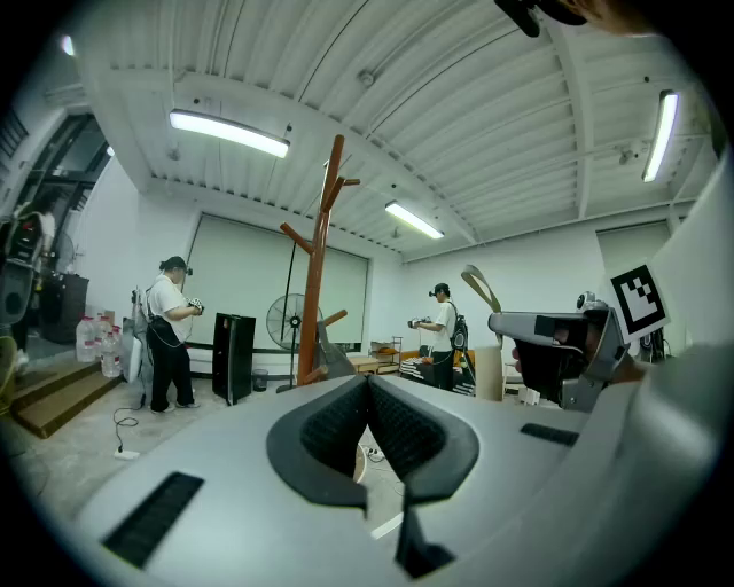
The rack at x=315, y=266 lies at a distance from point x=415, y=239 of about 404.9 cm.
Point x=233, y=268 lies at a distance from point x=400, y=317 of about 428.0 cm.
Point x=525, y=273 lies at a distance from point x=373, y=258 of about 351.2 cm.
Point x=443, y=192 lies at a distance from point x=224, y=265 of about 402.9 cm.
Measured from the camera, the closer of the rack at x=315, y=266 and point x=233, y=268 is the rack at x=315, y=266.
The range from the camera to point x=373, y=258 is 445.5 cm.
